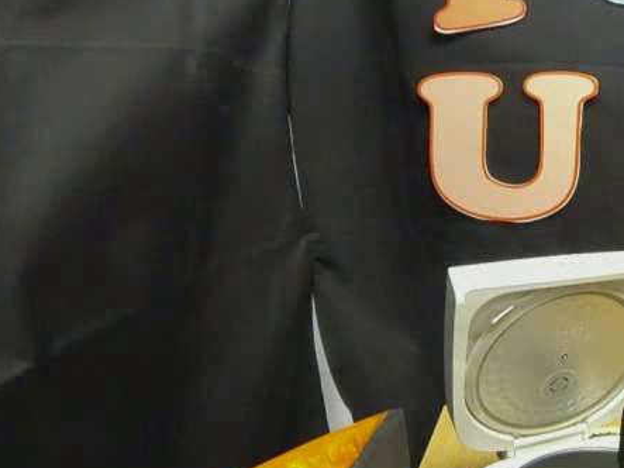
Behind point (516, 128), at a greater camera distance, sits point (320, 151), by 0.227 m.
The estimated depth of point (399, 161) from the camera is 0.893 m.
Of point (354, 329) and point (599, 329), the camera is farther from point (354, 329).
